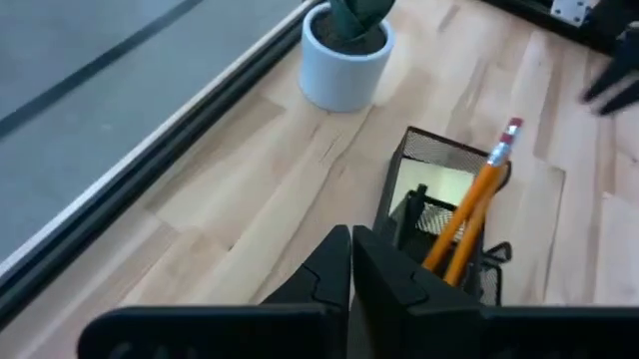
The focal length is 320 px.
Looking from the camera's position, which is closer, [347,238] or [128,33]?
[347,238]

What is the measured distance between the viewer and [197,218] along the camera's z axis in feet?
0.931

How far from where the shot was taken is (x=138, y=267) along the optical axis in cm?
25.7

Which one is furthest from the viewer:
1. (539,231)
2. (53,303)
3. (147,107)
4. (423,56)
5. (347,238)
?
(147,107)

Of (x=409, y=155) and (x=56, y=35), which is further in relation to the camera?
(x=56, y=35)

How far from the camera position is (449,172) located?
33.0 cm

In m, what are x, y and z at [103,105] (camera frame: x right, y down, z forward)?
(-0.984, -0.352, 1.440)

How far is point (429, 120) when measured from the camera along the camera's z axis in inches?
15.03

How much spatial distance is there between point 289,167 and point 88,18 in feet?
6.622

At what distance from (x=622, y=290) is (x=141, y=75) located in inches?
71.60

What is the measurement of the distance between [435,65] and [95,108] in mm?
1538

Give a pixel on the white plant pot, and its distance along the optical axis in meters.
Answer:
[343, 60], 0.308 meters

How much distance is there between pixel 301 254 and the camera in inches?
11.05

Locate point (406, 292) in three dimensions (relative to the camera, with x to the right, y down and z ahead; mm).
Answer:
(17, 21, 63)

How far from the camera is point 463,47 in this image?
1.514ft

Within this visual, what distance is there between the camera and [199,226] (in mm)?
280

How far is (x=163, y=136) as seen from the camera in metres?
0.299

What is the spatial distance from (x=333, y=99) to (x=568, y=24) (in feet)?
1.404
